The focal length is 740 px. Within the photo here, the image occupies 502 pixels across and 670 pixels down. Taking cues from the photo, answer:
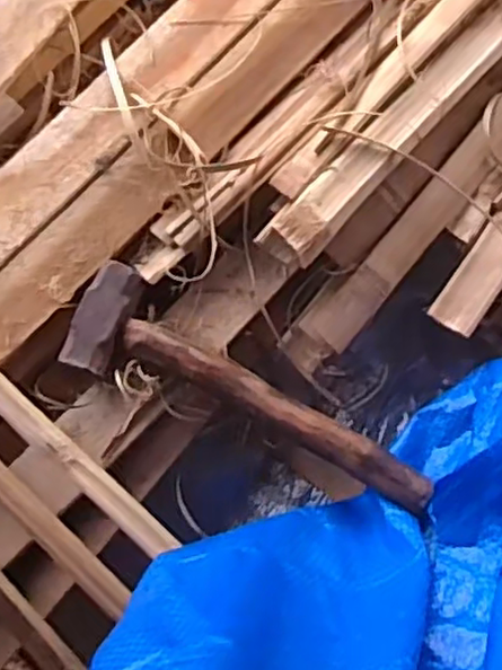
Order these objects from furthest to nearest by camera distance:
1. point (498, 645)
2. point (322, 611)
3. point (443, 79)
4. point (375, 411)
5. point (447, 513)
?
point (375, 411), point (443, 79), point (447, 513), point (322, 611), point (498, 645)

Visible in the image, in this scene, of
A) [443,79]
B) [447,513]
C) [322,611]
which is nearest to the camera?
[322,611]

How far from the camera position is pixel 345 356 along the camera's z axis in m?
0.64

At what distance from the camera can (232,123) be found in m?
0.54

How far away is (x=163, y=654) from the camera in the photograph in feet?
1.10

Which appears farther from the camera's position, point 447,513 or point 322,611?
point 447,513

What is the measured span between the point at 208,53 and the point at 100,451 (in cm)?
30.0

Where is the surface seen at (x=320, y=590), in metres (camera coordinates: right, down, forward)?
(0.041, 0.148, 0.442)

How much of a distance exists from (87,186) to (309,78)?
182mm

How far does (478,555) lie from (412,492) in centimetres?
5.8

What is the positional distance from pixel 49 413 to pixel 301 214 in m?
0.23

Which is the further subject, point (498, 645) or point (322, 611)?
point (322, 611)

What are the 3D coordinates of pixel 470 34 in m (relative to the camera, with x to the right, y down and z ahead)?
(0.162, -0.222, 0.531)

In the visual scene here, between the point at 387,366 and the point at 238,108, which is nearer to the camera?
the point at 238,108

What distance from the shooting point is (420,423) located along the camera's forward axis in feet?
1.77

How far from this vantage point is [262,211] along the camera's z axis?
54.0 cm

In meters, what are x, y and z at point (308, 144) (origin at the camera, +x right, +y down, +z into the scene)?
(0.041, -0.136, 0.524)

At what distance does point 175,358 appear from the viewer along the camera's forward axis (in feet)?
1.70

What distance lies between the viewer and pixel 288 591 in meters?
0.42

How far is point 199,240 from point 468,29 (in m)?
0.25

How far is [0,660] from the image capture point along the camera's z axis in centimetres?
53.7

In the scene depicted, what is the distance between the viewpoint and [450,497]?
473 mm

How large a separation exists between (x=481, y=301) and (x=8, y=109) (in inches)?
14.45
